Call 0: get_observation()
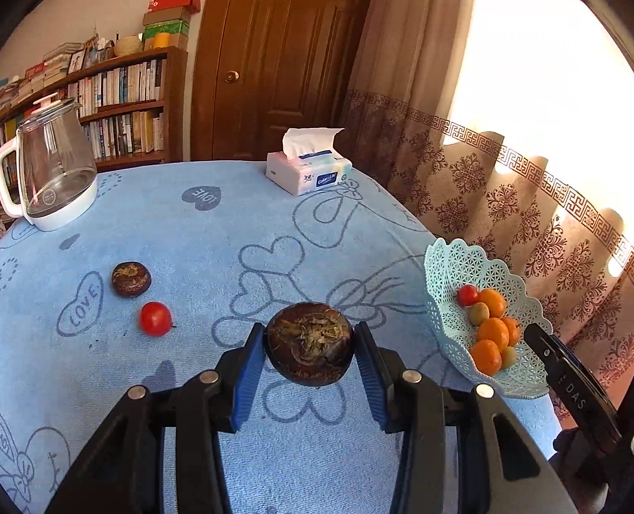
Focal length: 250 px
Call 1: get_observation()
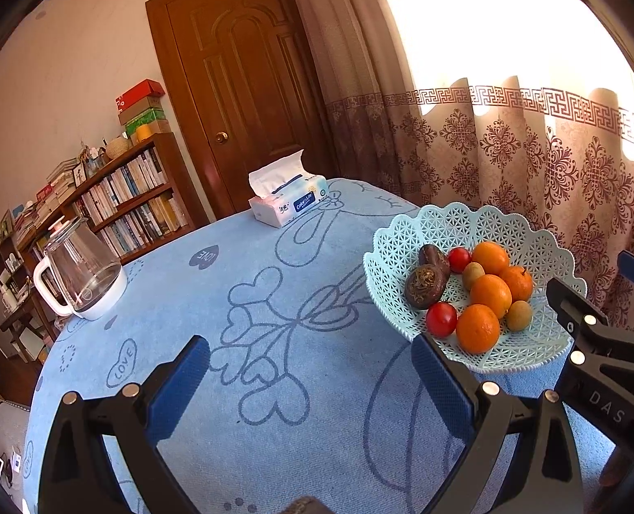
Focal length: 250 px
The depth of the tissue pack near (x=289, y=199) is 42 cm.
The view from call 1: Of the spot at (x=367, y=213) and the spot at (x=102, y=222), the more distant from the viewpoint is the spot at (x=102, y=222).
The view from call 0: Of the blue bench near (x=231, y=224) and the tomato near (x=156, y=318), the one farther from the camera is the blue bench.
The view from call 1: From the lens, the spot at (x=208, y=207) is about 138 cm away.
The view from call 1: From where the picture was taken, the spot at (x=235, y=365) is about 22 cm away.
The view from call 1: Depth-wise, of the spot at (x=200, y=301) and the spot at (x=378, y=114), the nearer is the spot at (x=200, y=301).
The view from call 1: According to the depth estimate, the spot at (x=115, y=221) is 110 cm from the camera.
